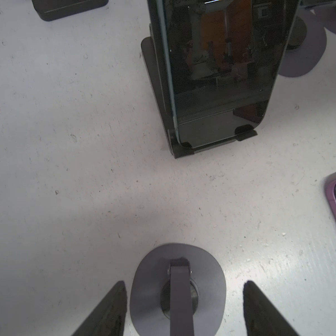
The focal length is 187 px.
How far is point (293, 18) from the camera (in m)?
0.105
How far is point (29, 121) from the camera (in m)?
0.176
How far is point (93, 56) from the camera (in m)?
0.189
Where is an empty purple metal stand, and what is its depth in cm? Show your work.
Pixel: (208, 270)
Endpoints: (131, 289), (225, 289)
Size in pixels = 225 - 131 = 94 px
Real size ≈ 8.3 cm
Depth = focal length × real size / size in pixels = 187 × 8.3 / 94 = 16.5 cm
